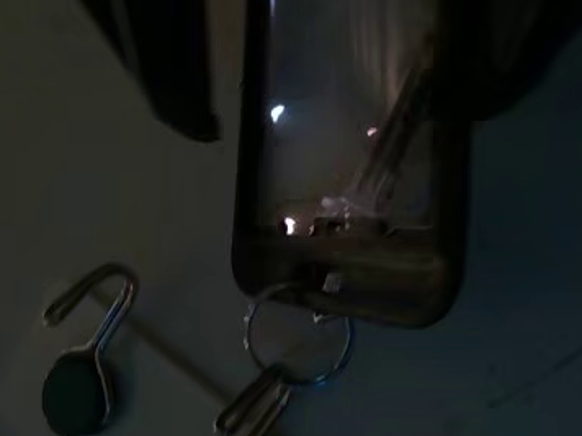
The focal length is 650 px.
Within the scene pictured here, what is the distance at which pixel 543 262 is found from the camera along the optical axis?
10.8cm

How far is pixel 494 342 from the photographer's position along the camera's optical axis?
11.0 cm

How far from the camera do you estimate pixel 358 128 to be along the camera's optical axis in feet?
0.372

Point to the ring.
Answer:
(293, 340)

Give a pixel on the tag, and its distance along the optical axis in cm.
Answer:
(357, 102), 11.3 cm

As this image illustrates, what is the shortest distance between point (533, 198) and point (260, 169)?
5.0 cm

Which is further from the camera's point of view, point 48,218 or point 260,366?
point 48,218

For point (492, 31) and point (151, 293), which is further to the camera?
point (151, 293)

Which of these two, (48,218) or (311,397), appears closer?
(311,397)

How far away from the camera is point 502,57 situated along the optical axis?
3.29 inches

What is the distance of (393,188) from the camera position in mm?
110

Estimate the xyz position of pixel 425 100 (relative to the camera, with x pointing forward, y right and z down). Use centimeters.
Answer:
(10.7, 2.2, -1.9)

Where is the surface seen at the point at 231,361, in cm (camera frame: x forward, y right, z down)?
(13.4, -1.2, 3.0)

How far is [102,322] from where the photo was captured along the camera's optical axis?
149mm

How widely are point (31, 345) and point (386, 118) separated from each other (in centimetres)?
10.9

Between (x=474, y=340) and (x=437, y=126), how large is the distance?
3.7cm

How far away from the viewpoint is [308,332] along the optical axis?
0.126m

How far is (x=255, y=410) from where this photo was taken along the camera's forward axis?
130 mm

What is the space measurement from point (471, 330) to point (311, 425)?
0.119 feet
